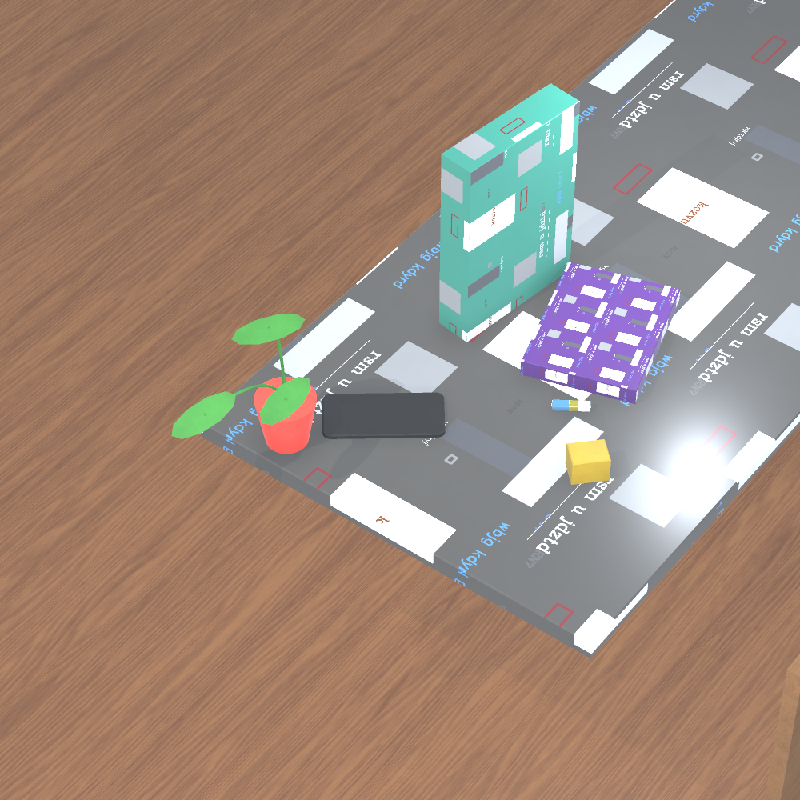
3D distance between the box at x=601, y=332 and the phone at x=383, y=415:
0.3 m.
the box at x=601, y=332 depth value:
3.4 m.
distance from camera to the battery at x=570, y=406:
3.3 m.
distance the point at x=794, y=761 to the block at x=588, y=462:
0.5 m.
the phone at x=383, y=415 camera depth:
3.3 m.
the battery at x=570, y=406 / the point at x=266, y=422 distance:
0.4 m.
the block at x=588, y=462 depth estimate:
3.2 m.
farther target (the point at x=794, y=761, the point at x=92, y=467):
The point at x=92, y=467.
